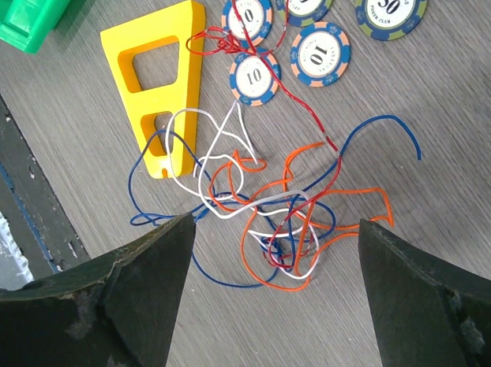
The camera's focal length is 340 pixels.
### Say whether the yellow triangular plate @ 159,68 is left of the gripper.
Yep.

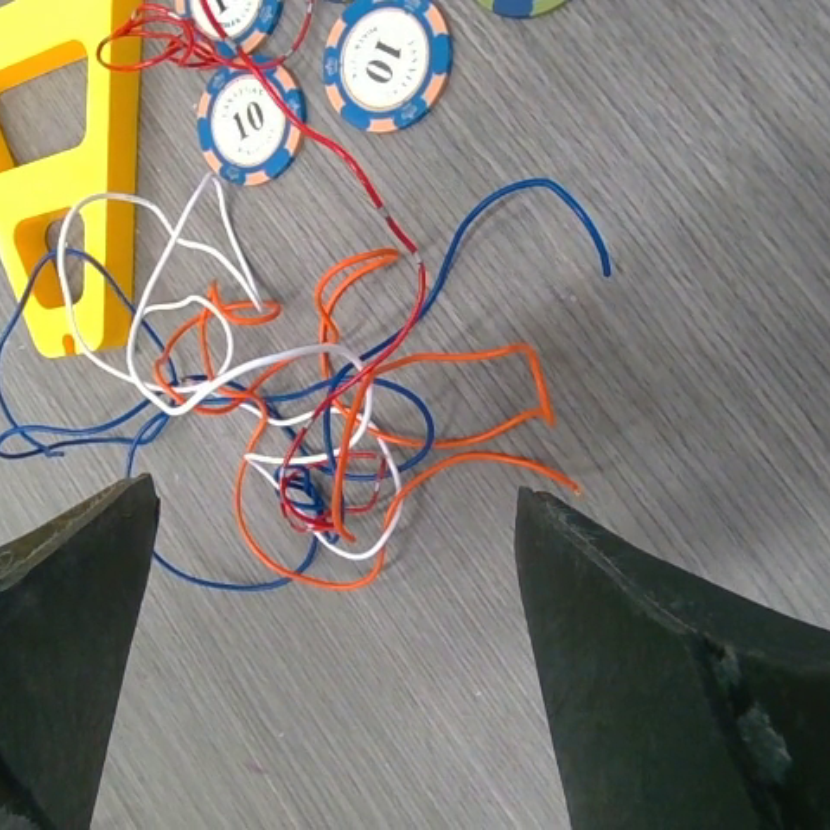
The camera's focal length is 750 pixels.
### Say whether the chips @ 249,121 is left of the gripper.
Yep.

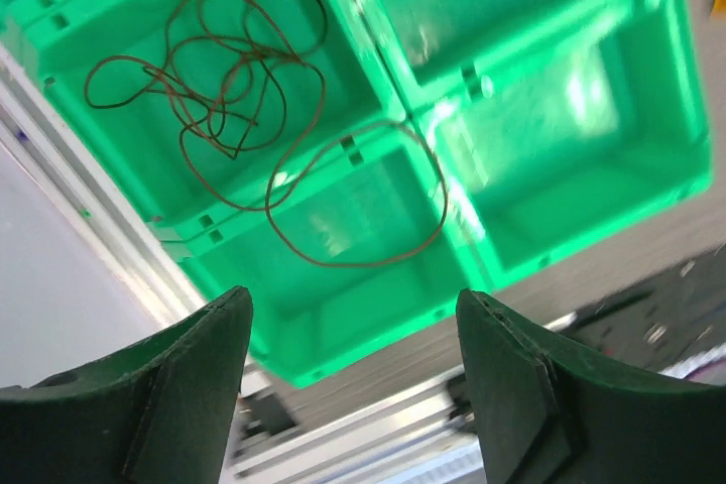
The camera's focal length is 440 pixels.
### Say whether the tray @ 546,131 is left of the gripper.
Nope.

